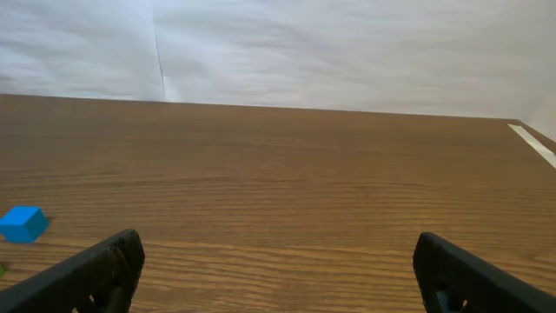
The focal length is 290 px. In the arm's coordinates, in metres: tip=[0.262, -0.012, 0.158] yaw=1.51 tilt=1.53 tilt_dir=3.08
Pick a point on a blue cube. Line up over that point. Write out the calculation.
Blue cube: pixel (22, 223)
Going straight down, the gripper lands: below the picture
Gap right in the picture: about -0.258 m
Gap up in the picture: about 0.141 m
Picture right, in the arm's axes = (cos(yaw), sin(yaw)) = (cos(1.51), sin(1.51)) = (0.061, 0.998)
Picture up, in the arm's axes = (-sin(yaw), cos(yaw)) = (-0.998, 0.061)
Move = gap right * picture right + gap up * picture up = -0.258 * (0.061, 0.998) + 0.141 * (-0.998, 0.061) = (-0.156, -0.249) m
New position = tip + move = (0.262, -0.012) + (-0.156, -0.249) = (0.106, -0.261) m
Length of the move = sqrt((-0.156)^2 + (-0.249)^2) = 0.294 m
Lined up to begin with (within 0.02 m)? 0.294 >= 0.02, so no
